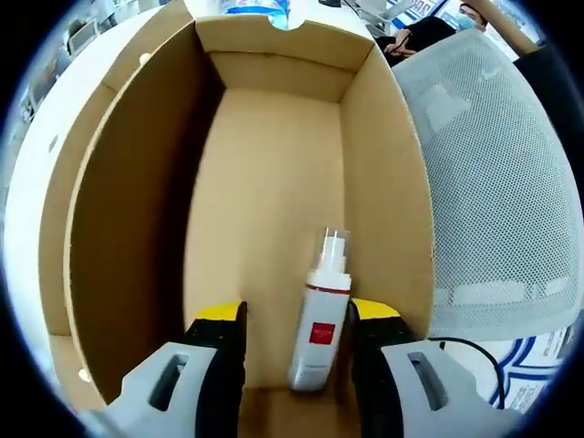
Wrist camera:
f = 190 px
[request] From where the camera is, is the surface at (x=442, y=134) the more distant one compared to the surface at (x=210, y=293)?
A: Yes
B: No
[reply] A
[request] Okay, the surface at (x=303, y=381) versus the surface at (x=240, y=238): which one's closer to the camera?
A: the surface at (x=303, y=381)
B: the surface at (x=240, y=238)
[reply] A
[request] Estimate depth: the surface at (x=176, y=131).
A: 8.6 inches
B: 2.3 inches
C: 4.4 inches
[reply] C
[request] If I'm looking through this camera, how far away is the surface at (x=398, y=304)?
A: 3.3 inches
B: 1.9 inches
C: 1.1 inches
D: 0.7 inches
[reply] A
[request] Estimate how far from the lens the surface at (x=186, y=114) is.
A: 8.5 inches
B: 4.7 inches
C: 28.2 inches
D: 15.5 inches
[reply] B
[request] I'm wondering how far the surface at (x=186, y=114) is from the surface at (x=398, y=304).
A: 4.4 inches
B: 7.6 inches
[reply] B
